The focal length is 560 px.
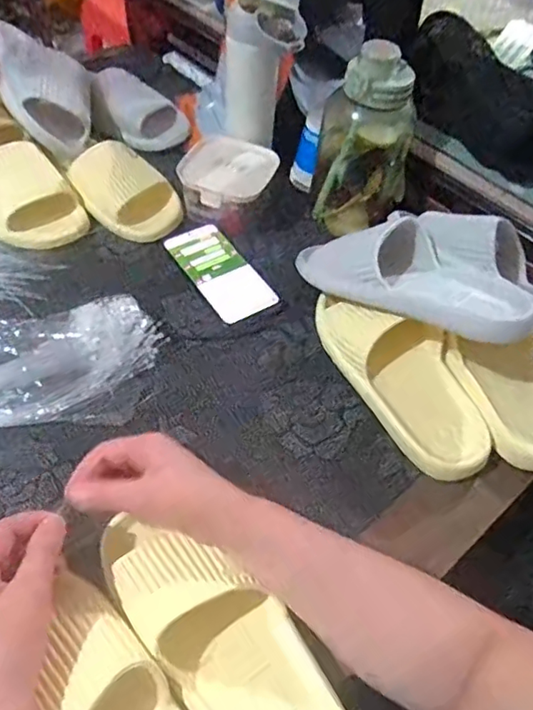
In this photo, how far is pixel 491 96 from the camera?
69.2 centimetres

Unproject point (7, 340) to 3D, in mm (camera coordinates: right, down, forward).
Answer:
(-262, -15, 567)

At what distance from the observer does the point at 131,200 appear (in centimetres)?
69.7

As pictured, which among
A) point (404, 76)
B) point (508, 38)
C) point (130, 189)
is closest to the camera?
point (404, 76)

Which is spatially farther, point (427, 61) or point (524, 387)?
point (427, 61)

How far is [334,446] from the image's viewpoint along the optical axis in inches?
21.17

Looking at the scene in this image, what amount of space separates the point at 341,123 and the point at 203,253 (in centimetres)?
21.6

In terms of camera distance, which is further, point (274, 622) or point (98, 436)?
point (98, 436)

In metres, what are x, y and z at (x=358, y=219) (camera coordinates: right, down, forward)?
(0.117, -0.172, 0.711)

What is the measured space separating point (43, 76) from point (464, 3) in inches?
28.13

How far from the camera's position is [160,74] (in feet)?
3.31

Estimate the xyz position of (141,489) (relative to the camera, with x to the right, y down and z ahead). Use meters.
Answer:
(-0.090, 0.097, 0.403)

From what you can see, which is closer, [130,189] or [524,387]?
[524,387]

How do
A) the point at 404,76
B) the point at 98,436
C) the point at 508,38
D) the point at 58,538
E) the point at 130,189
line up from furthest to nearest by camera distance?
the point at 508,38 → the point at 130,189 → the point at 404,76 → the point at 98,436 → the point at 58,538

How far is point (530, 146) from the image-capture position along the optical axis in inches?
26.73

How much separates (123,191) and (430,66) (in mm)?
415

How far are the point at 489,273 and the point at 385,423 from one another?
0.20 metres

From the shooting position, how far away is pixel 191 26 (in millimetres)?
929

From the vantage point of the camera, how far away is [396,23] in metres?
0.70

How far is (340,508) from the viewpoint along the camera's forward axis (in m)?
0.50

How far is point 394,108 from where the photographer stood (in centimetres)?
61.0

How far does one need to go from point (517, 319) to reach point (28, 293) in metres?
0.51

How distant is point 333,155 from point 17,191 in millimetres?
376
